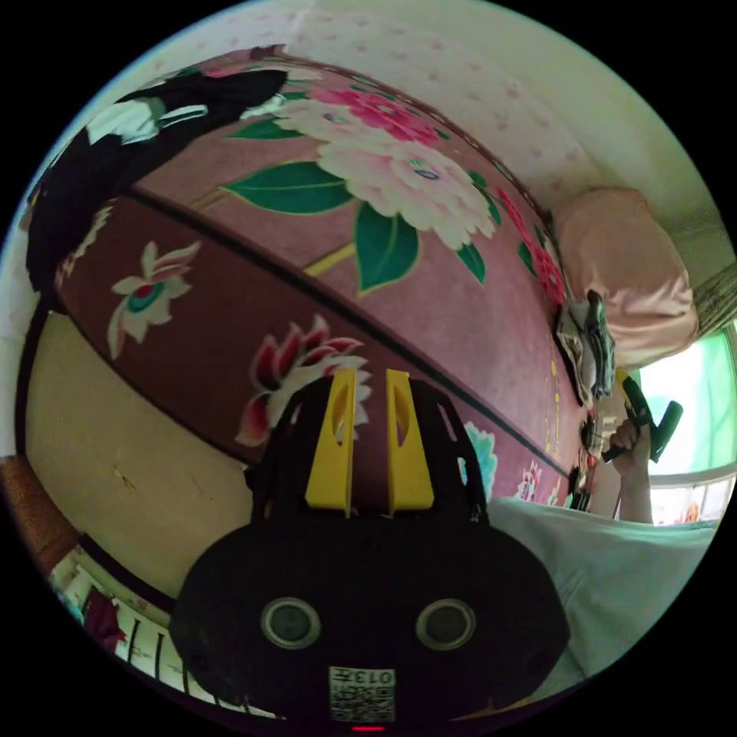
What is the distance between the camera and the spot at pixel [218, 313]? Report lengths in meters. 0.260
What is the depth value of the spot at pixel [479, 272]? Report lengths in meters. 0.564
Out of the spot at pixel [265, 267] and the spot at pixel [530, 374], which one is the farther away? spot at pixel [530, 374]
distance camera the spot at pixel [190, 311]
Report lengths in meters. 0.240
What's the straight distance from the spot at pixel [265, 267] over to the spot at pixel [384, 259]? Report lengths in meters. 0.231
